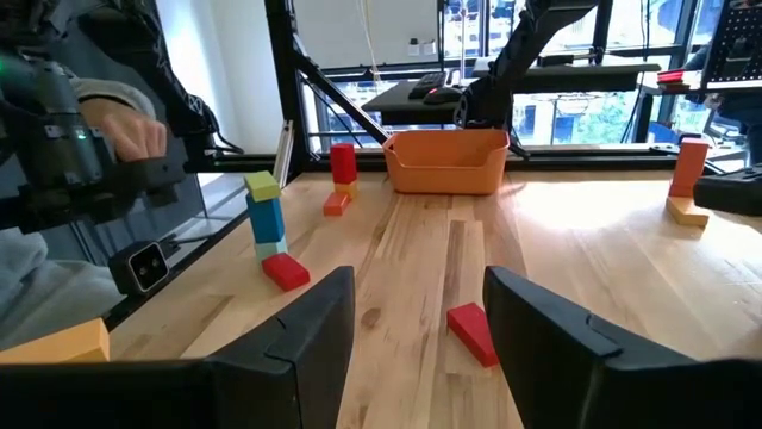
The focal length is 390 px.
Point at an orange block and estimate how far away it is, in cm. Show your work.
Location: (694, 148)
Opposite edges: (682, 195), (696, 140)
Size in the image = sqrt((696 - 682)^2 + (195 - 140)^2) = 57 px
Physical size: about 7.7 cm
Distance = focal length * physical size / size in the image = 390 * 7.7 / 57 = 52.7 cm
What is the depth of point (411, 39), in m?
3.067
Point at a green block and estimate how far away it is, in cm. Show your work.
Location: (263, 186)
Opposite edges: (247, 189), (276, 183)
Size in the image = sqrt((276 - 247)^2 + (189 - 183)^2) = 30 px
Physical size: about 3.1 cm
Distance = focal length * physical size / size in the image = 390 * 3.1 / 30 = 40.3 cm
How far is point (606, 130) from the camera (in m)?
3.271
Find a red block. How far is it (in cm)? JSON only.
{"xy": [467, 317], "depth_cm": 33.9}
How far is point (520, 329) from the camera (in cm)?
8.3
